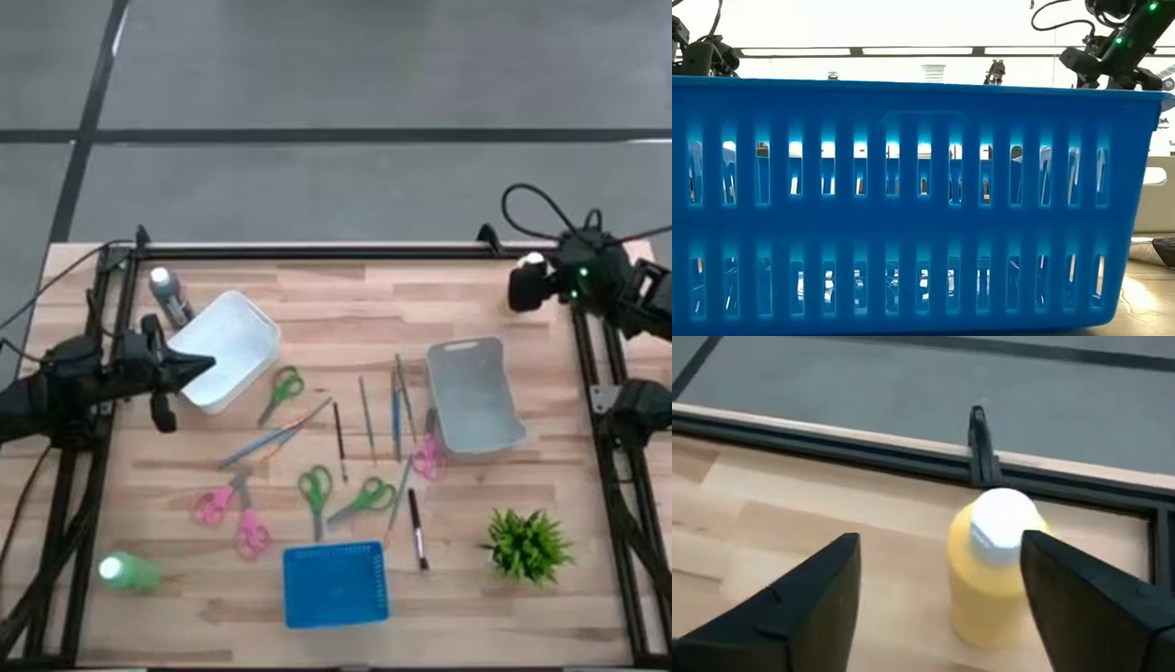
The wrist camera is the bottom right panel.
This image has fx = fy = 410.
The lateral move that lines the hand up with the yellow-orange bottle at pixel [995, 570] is 0.026 meters to the right.
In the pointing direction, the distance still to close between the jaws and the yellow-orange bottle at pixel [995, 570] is 0.061 meters.
